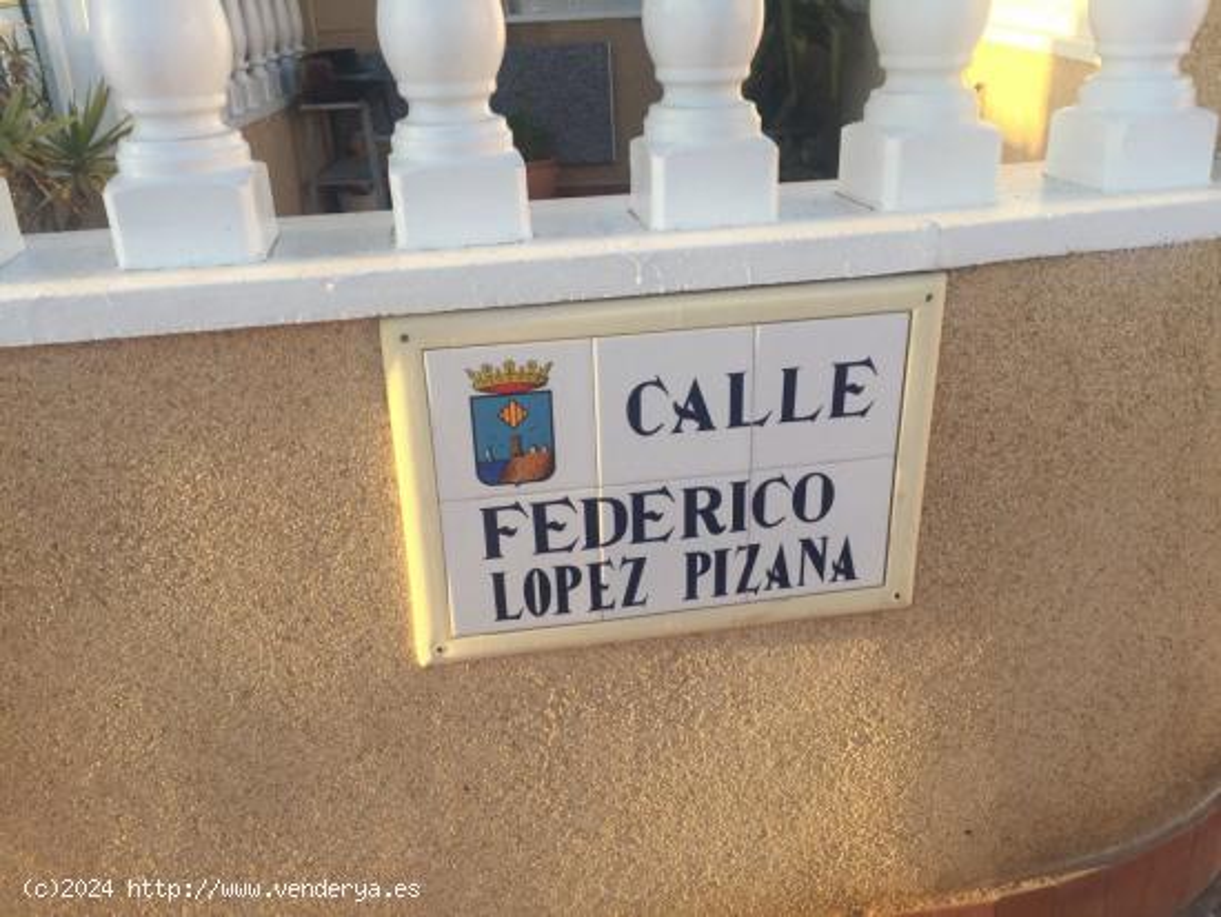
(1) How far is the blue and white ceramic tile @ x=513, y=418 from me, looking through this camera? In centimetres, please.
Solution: 154.9 centimetres
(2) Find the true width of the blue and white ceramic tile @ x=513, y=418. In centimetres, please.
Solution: 15.1 centimetres
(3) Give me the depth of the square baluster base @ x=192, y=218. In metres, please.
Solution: 1.493 metres
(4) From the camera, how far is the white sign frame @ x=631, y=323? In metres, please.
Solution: 1.536 metres
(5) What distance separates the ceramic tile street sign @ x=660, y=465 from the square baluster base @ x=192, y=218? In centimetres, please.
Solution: 49.2 centimetres
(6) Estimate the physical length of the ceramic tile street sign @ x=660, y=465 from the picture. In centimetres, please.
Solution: 50.8 centimetres
